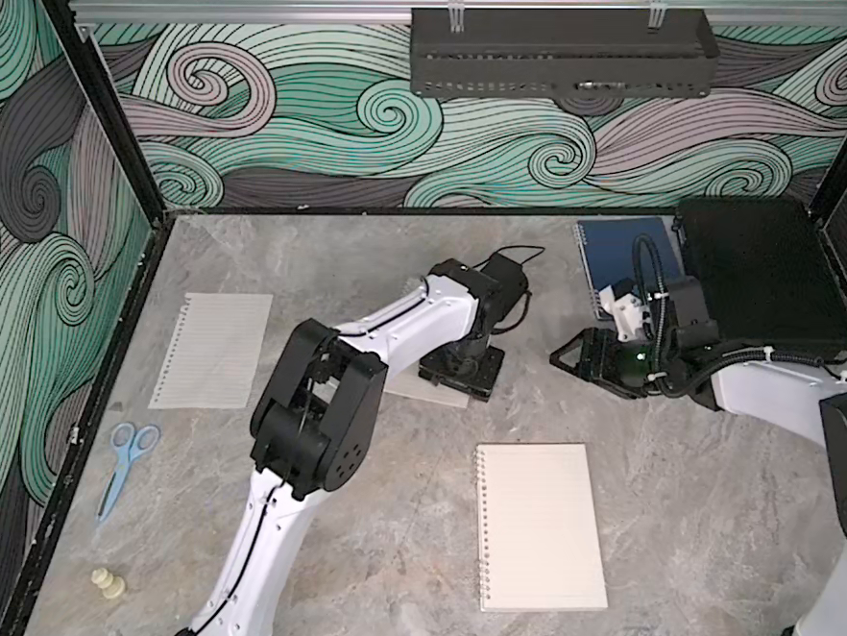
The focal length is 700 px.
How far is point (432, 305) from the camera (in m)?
0.705
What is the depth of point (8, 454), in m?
0.878
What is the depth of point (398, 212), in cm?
126.8
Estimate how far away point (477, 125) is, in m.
1.138
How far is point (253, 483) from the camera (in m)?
0.620
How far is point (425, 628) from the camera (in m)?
0.804
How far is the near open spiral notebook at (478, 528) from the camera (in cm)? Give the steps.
Opposite edges: (476, 445), (480, 611)
Real span ≈ 20.1 cm
Span in pixels = sqrt((480 - 476)^2 + (611 - 445)^2) = 166 px
Depth = focal length * real span / span in pixels = 700 * 20.1 / 166 = 84.8 cm
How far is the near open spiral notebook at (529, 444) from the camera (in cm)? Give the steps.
Opposite edges: (476, 445), (582, 443)
Real span ≈ 14.3 cm
Span in pixels = sqrt((582 - 476)^2 + (445 - 443)^2) = 106 px
Depth = focal length * real span / span in pixels = 700 * 14.3 / 106 = 94.4 cm
